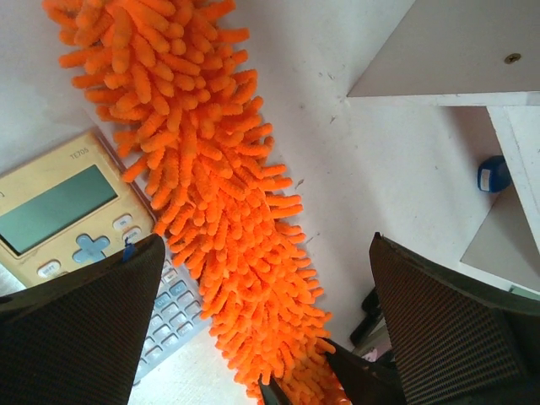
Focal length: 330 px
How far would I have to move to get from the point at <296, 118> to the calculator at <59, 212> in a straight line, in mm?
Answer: 179 mm
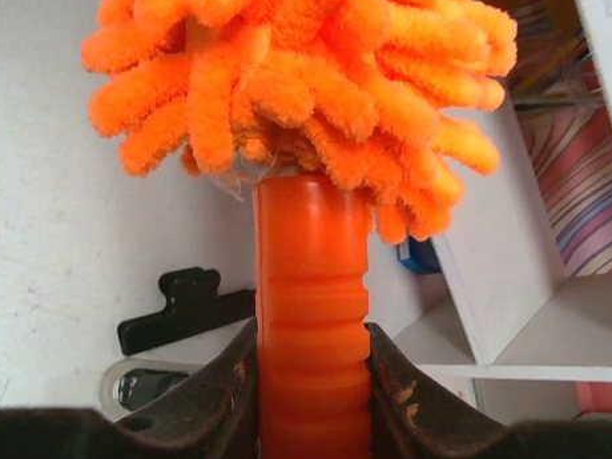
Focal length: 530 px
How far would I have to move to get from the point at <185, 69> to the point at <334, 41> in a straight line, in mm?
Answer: 26 mm
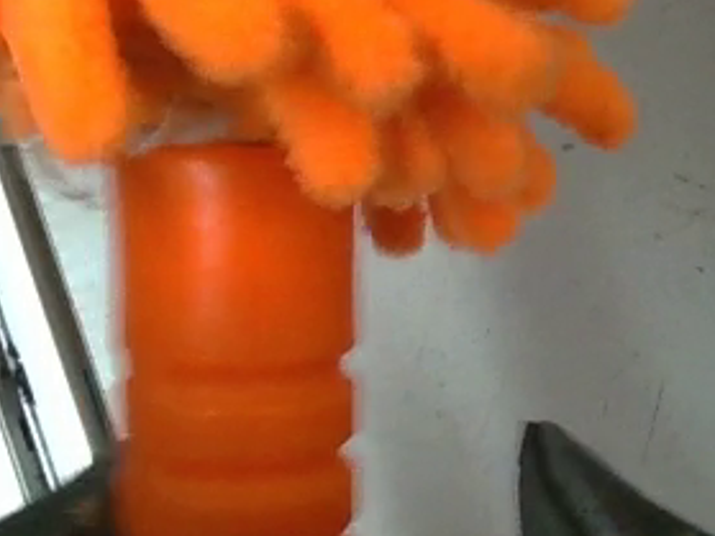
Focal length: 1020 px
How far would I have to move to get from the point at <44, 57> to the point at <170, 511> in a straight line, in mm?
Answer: 46 mm
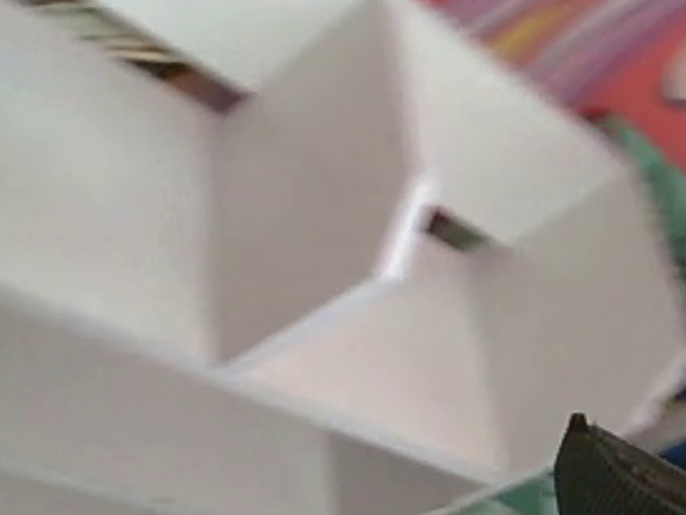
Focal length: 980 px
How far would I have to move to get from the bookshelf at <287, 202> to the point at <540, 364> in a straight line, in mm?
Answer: 188 mm
